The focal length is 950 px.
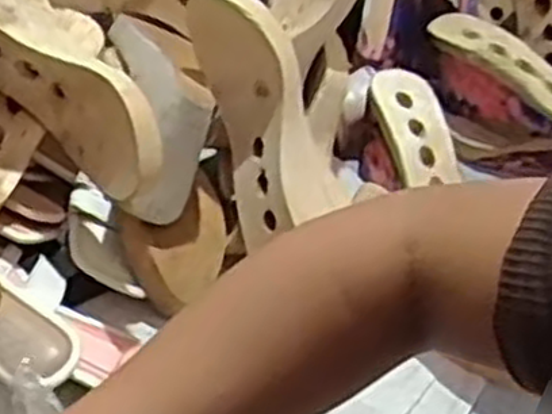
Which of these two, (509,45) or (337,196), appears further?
(509,45)

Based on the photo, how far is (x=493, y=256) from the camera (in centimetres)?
35.7

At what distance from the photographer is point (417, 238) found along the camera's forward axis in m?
0.365

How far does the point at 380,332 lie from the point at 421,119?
479 millimetres

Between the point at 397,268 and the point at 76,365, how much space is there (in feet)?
1.092

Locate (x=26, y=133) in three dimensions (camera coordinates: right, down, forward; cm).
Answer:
(-18.4, -5.4, 69.0)

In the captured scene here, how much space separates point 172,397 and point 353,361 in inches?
2.84

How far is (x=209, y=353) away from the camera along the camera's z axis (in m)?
0.347

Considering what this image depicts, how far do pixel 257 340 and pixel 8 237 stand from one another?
0.394 meters

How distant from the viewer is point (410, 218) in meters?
0.374

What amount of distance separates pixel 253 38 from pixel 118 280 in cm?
20.4

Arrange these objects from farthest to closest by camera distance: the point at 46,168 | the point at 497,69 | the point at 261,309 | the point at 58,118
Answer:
the point at 497,69
the point at 46,168
the point at 58,118
the point at 261,309

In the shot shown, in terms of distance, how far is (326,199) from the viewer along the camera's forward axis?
0.727 metres

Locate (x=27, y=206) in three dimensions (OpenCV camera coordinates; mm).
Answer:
(-185, 0, 700)

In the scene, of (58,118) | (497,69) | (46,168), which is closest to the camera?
(58,118)

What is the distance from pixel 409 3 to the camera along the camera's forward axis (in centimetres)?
88.1

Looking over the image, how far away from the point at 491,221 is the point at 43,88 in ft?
1.314

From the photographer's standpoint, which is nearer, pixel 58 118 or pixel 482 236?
pixel 482 236

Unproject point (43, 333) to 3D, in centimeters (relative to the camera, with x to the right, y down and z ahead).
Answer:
(-15.5, 8.4, 63.2)

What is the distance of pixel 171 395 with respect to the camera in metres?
0.344

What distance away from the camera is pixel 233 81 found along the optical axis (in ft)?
2.379

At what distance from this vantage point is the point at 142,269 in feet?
2.298
